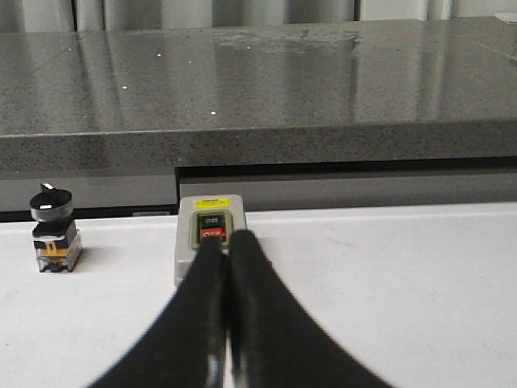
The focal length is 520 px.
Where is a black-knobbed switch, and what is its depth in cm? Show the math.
Location: (54, 228)
Opposite edges: (47, 183), (62, 270)
Apparent span = sqrt((62 - 47)**2 + (270 - 183)**2) = 88 px
True span ~ 7.7 cm
Depth = focal length * true span / apparent span = 520 * 7.7 / 88 = 45.5 cm
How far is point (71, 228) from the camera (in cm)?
45.5
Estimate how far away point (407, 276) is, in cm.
44.0
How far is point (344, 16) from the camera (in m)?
1.134
